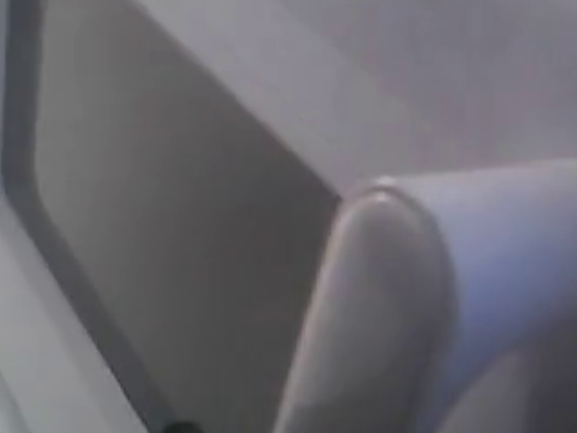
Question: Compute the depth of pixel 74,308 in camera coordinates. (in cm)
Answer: Its depth is about 28.9 cm.

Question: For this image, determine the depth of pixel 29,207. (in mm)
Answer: 322 mm or so.

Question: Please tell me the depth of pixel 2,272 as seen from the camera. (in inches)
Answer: Roughly 12.4 in from the viewpoint.

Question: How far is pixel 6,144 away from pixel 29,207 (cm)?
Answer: Approximately 3.0 cm.

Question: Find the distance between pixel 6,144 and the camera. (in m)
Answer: Its depth is about 0.336 m.

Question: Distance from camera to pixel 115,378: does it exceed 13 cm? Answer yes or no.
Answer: Yes

